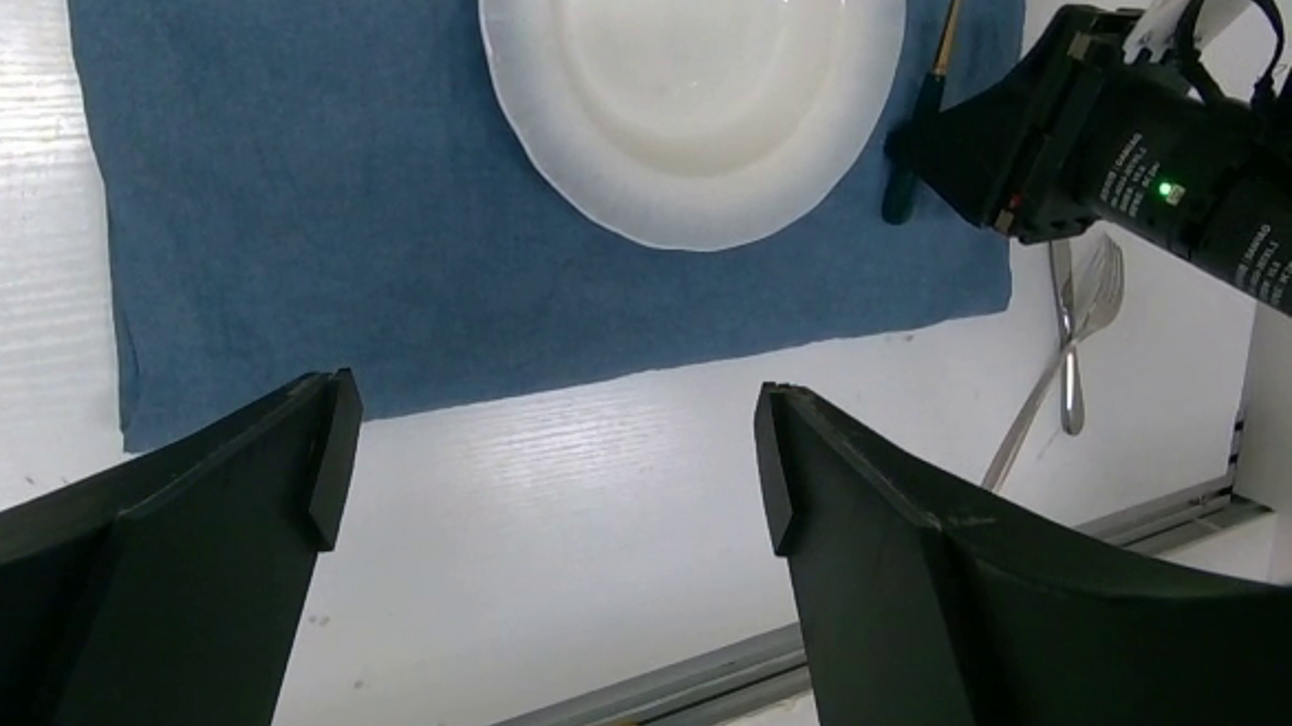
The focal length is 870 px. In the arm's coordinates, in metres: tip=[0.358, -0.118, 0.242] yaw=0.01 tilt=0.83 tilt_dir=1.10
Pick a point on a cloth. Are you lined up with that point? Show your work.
Cloth: pixel (329, 199)
Where the gripper would land, going straight down: (324, 255)
Gap right in the picture ≈ 0.002 m
Gap up in the picture ≈ 0.023 m
Picture right, in the arm's axes = (cos(yaw), sin(yaw)) = (cos(0.01), sin(0.01)) = (1.000, 0.010)
Picture up, in the arm's axes = (-sin(yaw), cos(yaw)) = (-0.010, 1.000)
Move = gap right * picture right + gap up * picture up = 0.002 * (1.000, 0.010) + 0.023 * (-0.010, 1.000) = (0.002, 0.023) m
New position = tip + move = (0.358, -0.118) + (0.002, 0.023) = (0.360, -0.095) m
Distance to move = sqrt(0.002^2 + 0.023^2) = 0.023 m
Lined up (within 0.02 m)? 0.023 >= 0.02, so no
